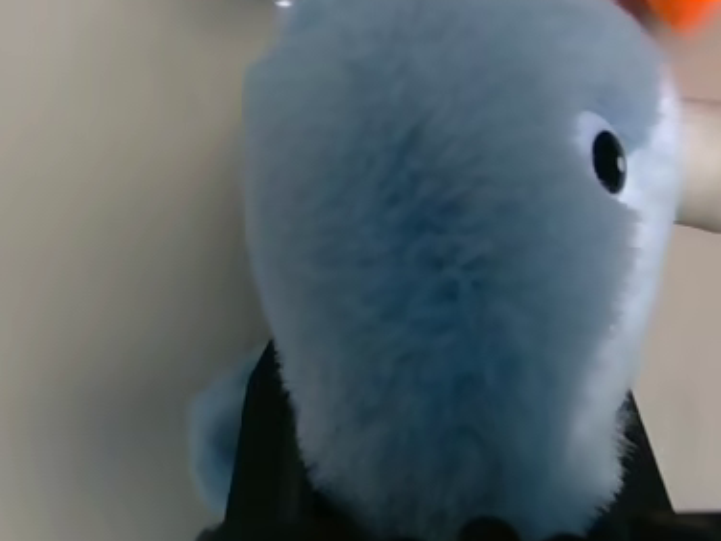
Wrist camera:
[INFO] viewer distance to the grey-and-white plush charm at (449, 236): 7.1 cm.
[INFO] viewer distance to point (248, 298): 14.3 cm.
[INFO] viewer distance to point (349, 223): 7.3 cm.
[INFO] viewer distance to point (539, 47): 7.4 cm.
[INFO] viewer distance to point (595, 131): 7.3 cm.
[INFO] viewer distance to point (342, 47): 7.7 cm.
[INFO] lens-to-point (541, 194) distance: 7.0 cm.
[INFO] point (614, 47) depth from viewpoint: 7.7 cm.
